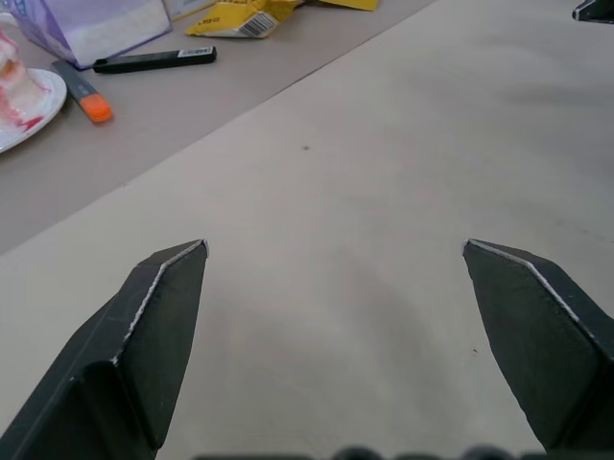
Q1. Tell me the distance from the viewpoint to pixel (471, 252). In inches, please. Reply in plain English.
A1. Pixel (471, 252) is at a depth of 3.9 in.

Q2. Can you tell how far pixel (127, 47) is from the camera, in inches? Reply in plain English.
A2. Pixel (127, 47) sits 12.7 in from the camera.

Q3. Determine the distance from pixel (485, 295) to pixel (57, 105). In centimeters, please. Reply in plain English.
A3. The real-world distance between pixel (485, 295) and pixel (57, 105) is approximately 28.2 cm.

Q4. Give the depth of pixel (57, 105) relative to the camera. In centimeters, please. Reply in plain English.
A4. The camera is separated from pixel (57, 105) by 25.0 cm.

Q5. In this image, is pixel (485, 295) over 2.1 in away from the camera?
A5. yes

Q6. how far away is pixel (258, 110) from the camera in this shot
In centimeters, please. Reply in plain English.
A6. In this image, the depth of pixel (258, 110) is roughly 25.1 cm.

